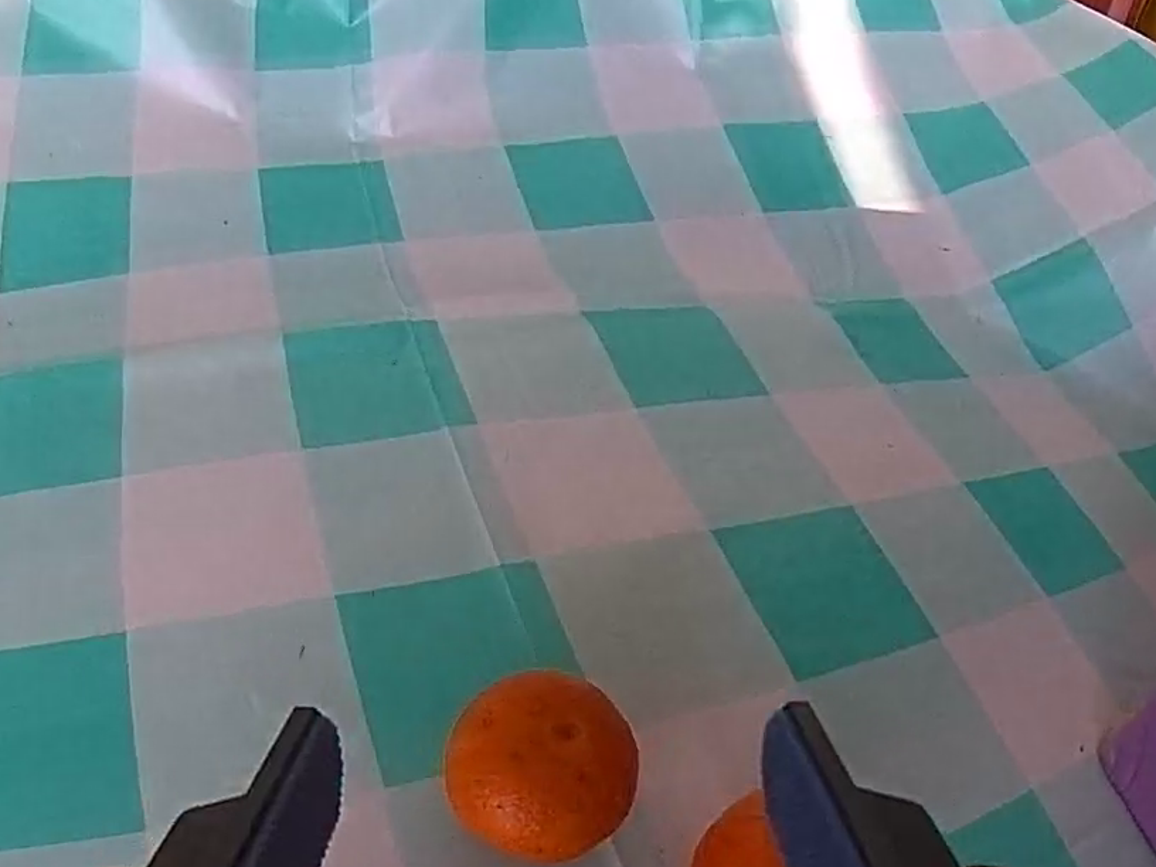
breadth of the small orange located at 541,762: 4.0 cm
